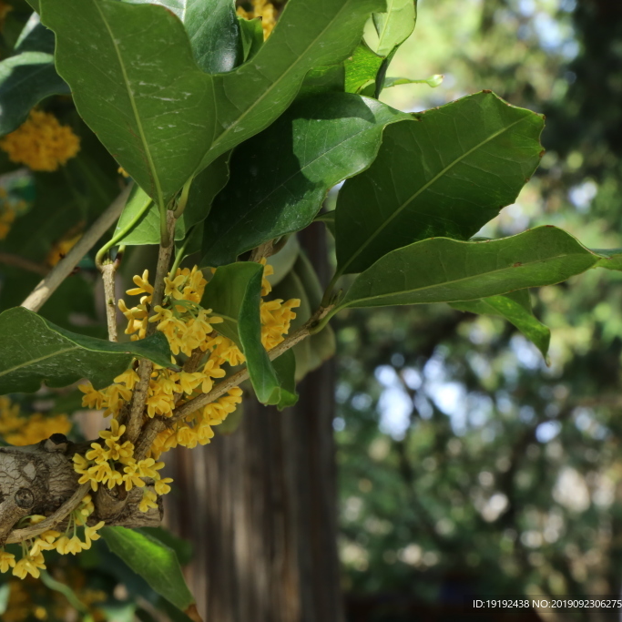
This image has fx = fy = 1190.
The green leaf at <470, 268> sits 350mm from the camera.
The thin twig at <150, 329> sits 369mm from the camera.
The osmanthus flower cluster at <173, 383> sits 349mm from the camera.
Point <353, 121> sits 356mm from the camera.
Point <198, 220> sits 376mm from the camera.
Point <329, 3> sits 320mm from the camera.
